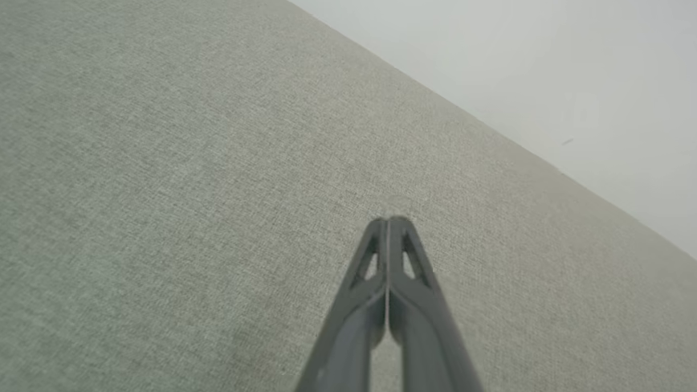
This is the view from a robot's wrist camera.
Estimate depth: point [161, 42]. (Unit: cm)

27.1

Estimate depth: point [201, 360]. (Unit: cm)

15.2

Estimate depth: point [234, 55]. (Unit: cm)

29.5

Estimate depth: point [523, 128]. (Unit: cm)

61.9

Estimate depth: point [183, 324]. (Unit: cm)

15.8

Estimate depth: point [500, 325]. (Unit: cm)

21.4

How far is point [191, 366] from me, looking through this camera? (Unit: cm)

15.0

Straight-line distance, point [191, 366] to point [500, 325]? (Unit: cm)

16.2

